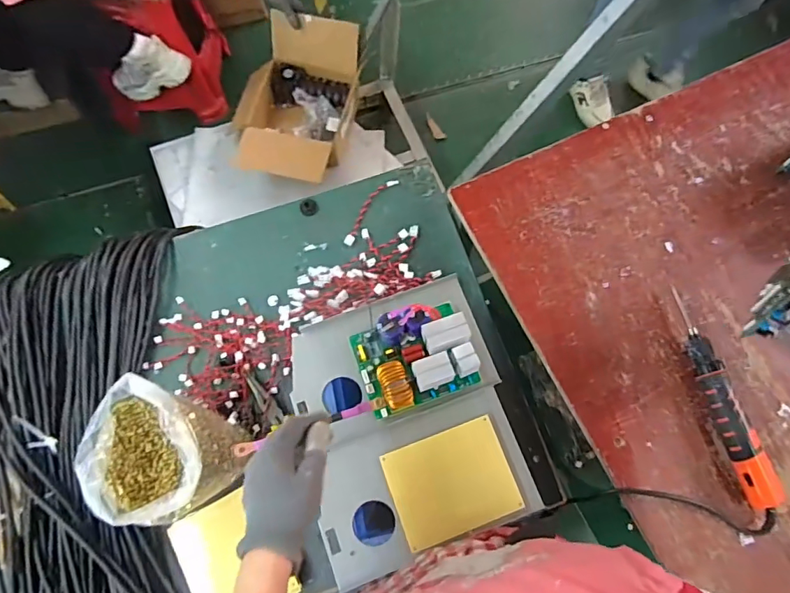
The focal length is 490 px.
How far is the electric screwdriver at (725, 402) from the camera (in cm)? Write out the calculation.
Edge pixels: (671, 290), (774, 513)
Actual span across the line of sight ≈ 33.1 cm
Apparent span = √((774 − 671)² + (513 − 290)²) = 246 px
Distance = focal length × actual span ÷ apparent span = 490 × 33.1 ÷ 246 = 65.9 cm
